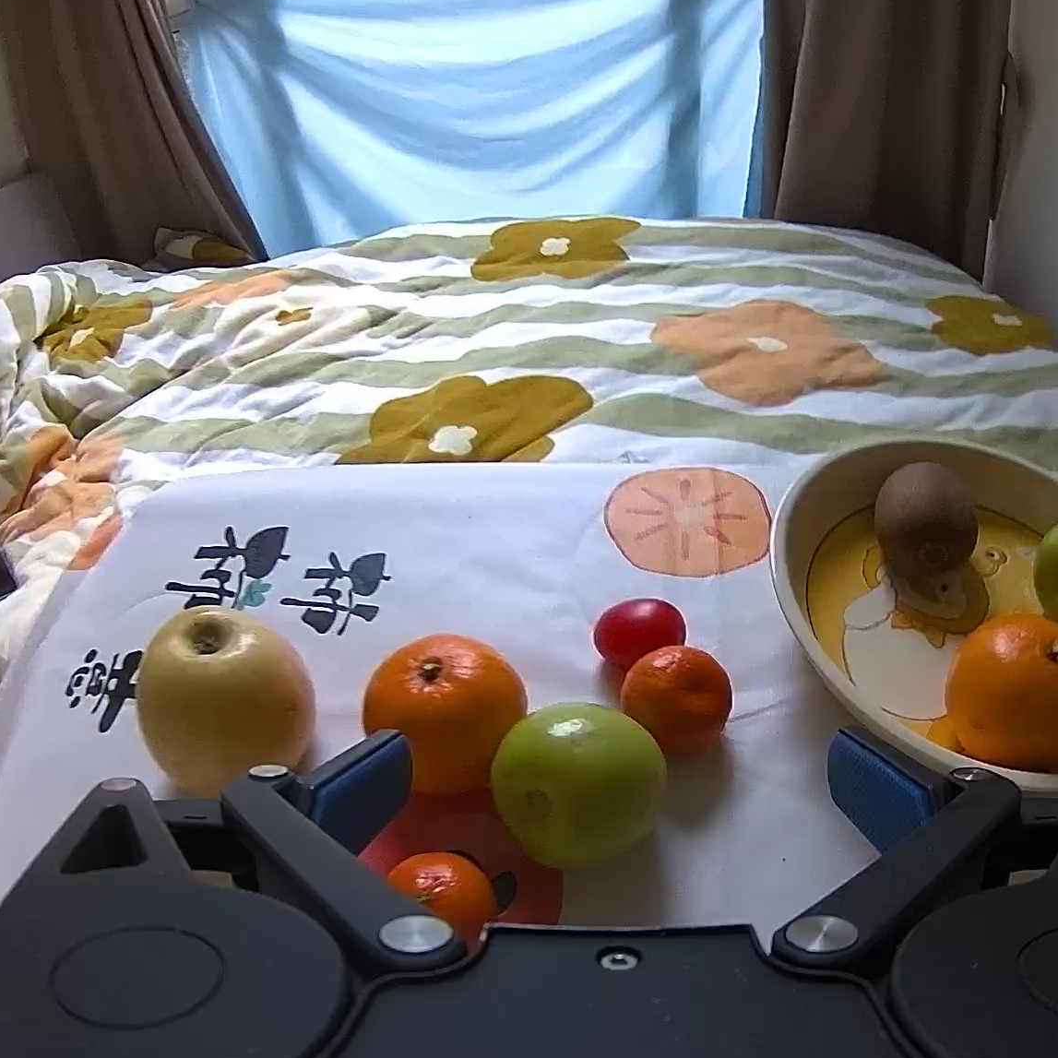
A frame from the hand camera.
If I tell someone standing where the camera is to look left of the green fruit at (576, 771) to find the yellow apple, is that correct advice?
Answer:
Yes.
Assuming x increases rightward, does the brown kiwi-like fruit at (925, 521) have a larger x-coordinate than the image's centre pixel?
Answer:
Yes.
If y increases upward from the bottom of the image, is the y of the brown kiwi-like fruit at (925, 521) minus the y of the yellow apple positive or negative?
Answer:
Positive.
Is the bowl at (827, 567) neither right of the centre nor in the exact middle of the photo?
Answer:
No.
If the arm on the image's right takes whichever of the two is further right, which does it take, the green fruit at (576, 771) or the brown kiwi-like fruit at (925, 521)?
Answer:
The brown kiwi-like fruit.
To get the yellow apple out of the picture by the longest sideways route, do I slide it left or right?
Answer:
Right.
